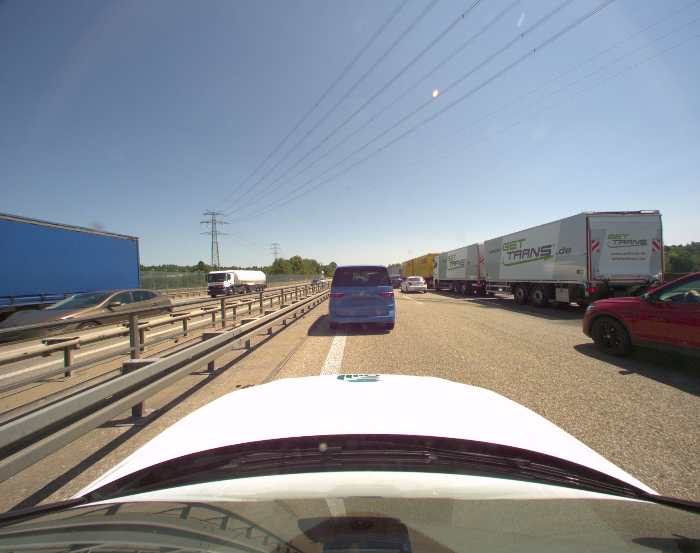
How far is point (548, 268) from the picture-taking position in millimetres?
11099

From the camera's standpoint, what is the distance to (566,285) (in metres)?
11.0

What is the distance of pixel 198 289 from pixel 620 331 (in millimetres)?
43909

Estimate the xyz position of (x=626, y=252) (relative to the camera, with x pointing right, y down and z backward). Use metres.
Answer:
(9.49, -0.79, -9.15)

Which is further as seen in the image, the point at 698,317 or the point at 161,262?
the point at 161,262

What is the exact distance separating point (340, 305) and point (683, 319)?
608cm

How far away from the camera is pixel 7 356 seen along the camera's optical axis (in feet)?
11.6

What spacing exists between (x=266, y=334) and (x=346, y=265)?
9.25 feet

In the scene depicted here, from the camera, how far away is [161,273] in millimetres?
14347

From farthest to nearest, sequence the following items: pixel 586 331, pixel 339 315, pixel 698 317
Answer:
1. pixel 339 315
2. pixel 586 331
3. pixel 698 317

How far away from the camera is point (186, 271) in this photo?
120 feet

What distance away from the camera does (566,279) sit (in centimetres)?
996

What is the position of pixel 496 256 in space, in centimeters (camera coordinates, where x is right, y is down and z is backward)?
(818, -104, -1513)

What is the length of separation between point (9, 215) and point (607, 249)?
19767 millimetres

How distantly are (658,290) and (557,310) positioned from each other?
7590 mm

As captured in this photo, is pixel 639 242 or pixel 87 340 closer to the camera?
pixel 87 340

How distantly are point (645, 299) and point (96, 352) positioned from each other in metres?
10.8

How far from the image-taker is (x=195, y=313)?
699 cm

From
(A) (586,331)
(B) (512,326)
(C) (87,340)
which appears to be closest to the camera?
(C) (87,340)

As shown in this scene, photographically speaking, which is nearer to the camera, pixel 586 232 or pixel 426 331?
pixel 426 331

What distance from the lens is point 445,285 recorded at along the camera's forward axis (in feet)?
80.7

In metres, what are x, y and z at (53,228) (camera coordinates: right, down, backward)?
(-10.75, -1.65, -9.35)

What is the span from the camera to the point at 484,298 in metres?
16.5
